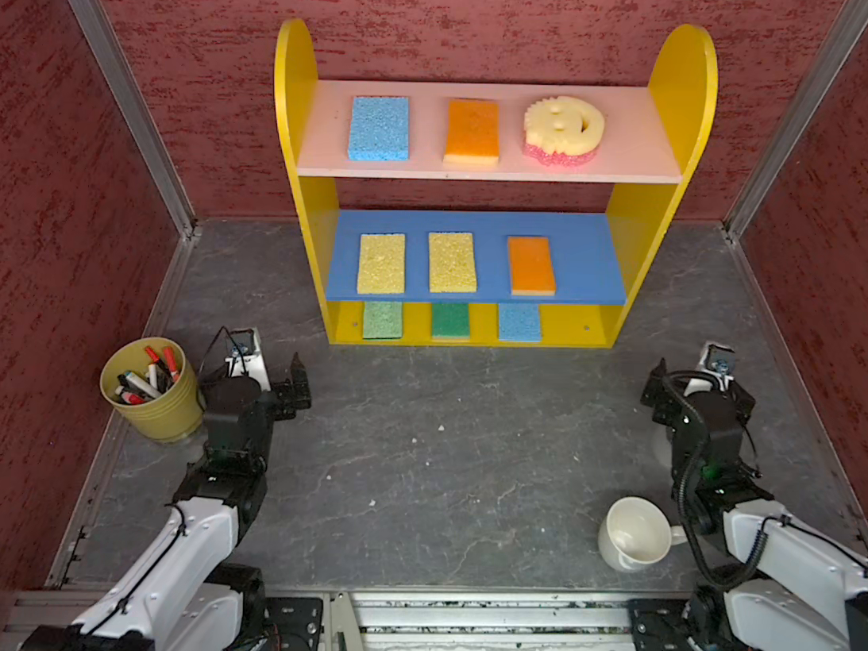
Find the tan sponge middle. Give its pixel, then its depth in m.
(531, 260), 0.970 m
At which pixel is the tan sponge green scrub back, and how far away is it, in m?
(451, 320), 1.044 m
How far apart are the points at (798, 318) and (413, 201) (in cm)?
78.9
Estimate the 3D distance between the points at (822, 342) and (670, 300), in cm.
25.7
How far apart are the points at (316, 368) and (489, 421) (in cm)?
31.4
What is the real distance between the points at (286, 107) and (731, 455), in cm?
65.7
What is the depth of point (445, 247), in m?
0.986
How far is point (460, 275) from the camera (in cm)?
94.2
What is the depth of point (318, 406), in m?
0.967
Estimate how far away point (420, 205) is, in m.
1.246
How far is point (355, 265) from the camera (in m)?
0.954
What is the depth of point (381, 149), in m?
0.729
